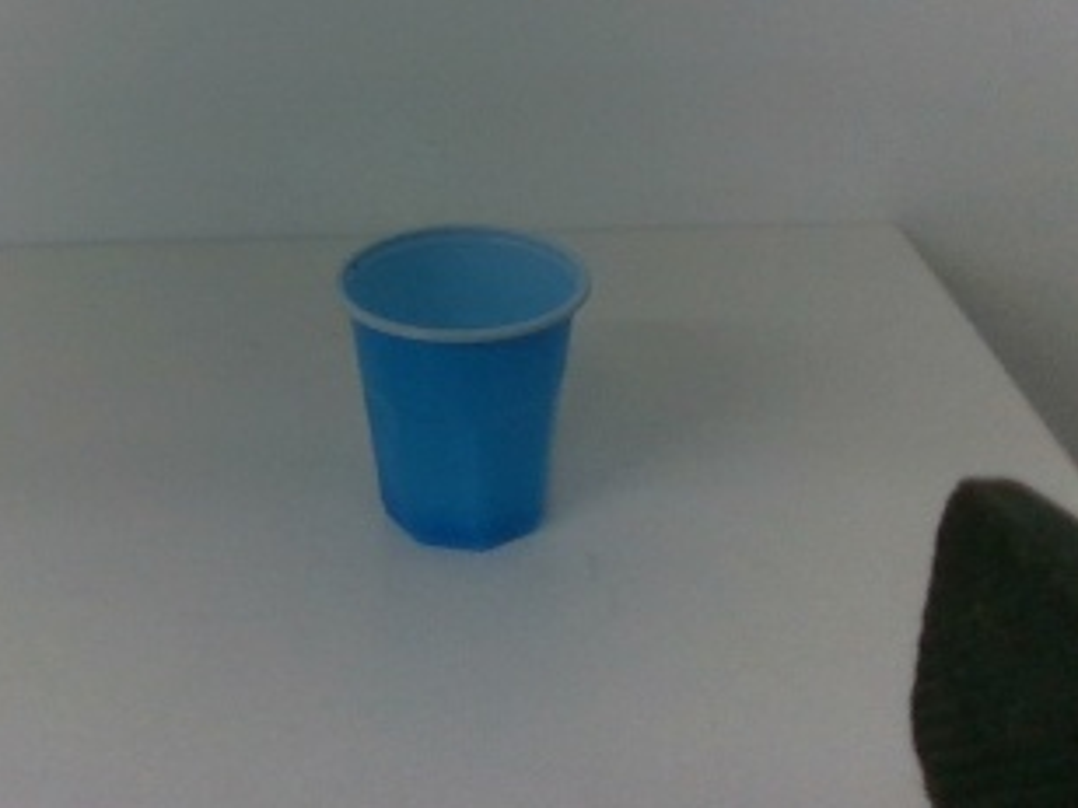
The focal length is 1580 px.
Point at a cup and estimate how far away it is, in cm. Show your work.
Location: (467, 295)
Endpoints: (465, 229), (465, 547)
Span in pixels = 547 - 229 = 318 px
Actual span ~ 9.2 cm
Distance from the camera = focal length * actual span / span in pixels = 1580 * 9.2 / 318 = 45.7 cm
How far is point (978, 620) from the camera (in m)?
0.109
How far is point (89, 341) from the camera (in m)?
0.592
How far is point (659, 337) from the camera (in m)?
0.576
